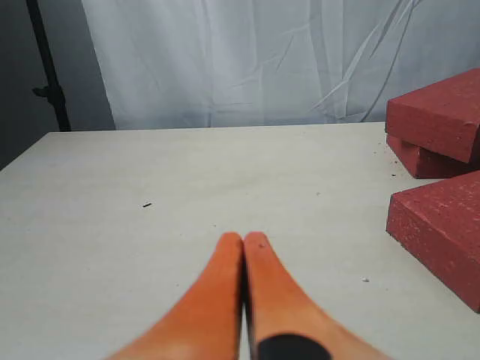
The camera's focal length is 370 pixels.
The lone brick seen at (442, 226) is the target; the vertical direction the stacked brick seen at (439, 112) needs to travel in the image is down.
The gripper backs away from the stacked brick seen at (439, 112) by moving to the left.
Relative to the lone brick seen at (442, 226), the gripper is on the left.
